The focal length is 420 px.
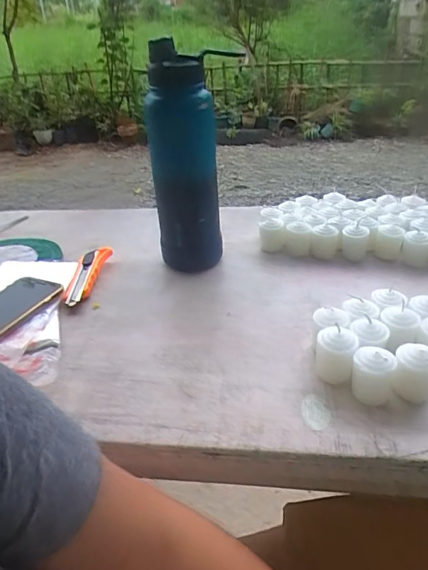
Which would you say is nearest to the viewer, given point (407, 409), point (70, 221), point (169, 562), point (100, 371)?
point (169, 562)

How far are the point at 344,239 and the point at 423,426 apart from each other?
1.050 ft

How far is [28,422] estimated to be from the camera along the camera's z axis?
0.806ft

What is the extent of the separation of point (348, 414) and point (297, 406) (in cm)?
4.6

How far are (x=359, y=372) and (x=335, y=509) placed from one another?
0.533 ft

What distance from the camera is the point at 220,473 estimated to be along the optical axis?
381 mm

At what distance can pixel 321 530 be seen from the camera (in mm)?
432

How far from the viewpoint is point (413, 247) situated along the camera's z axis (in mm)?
608

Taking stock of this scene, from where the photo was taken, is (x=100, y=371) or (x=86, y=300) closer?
(x=100, y=371)

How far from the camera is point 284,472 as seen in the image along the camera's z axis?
0.369m

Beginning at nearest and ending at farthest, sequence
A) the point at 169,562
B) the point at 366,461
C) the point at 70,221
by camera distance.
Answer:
the point at 169,562 < the point at 366,461 < the point at 70,221

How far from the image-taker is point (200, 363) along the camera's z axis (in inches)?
17.77

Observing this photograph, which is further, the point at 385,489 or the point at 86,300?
the point at 86,300

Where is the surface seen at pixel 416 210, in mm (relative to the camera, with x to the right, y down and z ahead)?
(312, -116, 657)

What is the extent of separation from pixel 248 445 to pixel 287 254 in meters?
0.360

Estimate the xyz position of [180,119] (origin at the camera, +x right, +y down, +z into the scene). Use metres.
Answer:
(-0.040, -0.201, 0.518)

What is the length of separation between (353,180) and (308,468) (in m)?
2.599

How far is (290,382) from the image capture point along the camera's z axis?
0.424 m

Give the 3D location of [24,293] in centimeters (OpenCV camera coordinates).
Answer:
(-24.0, 1.1, 54.0)

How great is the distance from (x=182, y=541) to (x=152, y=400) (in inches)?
5.09

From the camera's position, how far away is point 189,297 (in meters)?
0.569

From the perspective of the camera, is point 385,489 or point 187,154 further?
point 187,154

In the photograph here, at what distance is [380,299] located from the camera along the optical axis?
1.543 feet
